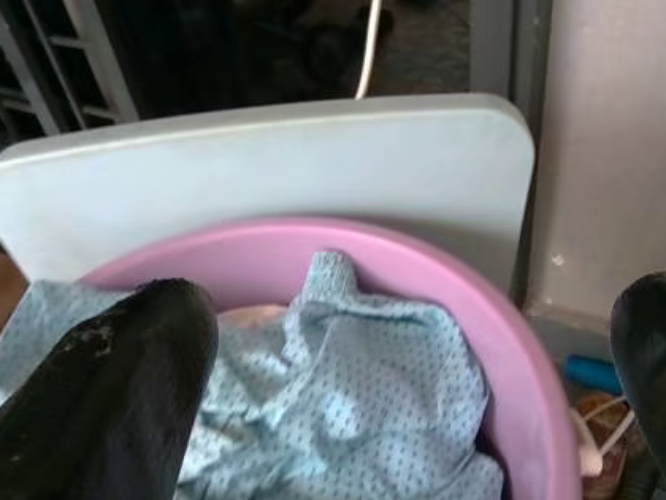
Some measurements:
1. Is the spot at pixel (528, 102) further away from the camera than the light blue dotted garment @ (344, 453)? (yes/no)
yes
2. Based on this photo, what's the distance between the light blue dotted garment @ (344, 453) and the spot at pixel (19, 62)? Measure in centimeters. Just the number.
108.5
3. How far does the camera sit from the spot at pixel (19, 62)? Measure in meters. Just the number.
1.176
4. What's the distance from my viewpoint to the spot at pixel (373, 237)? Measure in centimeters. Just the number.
40.8
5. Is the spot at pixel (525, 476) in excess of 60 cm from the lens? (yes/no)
no
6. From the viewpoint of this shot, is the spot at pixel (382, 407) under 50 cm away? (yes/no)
yes
